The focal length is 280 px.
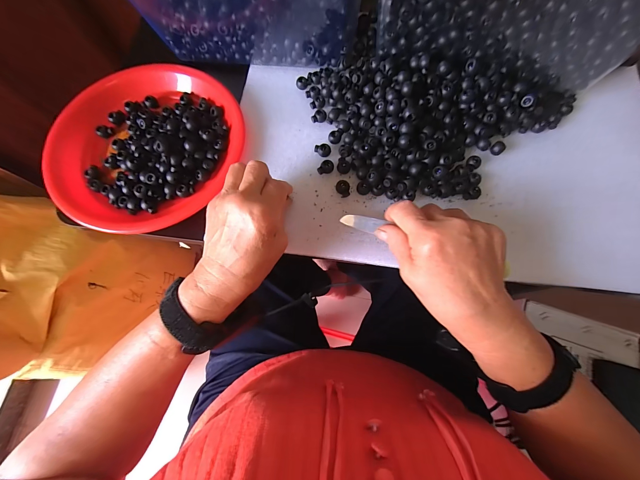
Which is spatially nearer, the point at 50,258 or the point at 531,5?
the point at 531,5

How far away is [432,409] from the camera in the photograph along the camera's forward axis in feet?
0.81

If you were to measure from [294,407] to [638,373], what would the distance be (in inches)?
27.31

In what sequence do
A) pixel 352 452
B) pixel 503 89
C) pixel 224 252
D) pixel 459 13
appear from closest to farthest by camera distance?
pixel 352 452 → pixel 224 252 → pixel 459 13 → pixel 503 89

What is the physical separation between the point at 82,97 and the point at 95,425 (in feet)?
1.19

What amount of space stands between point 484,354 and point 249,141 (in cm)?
32.8

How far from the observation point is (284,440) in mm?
185

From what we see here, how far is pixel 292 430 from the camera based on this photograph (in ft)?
0.64

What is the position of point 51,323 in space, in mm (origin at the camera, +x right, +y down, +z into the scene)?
(-617, 193, 647)

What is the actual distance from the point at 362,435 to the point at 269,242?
6.54 inches

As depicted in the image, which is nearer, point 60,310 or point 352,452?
point 352,452

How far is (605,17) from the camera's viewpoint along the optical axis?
0.26m

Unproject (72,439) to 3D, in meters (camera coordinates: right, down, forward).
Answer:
(-0.197, 0.159, 0.223)

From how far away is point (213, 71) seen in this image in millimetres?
536

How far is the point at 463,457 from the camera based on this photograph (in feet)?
0.63

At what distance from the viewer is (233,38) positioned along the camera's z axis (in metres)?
0.35

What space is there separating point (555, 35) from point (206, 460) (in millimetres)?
477

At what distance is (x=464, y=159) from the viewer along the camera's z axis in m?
0.33

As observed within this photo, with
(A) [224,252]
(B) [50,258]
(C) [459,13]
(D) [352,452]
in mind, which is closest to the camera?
(D) [352,452]

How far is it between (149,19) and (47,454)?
46.7 centimetres

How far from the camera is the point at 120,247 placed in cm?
71.8

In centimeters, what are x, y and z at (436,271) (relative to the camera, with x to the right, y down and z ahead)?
(9.3, 2.5, 22.4)

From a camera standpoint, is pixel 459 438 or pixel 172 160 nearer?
pixel 459 438
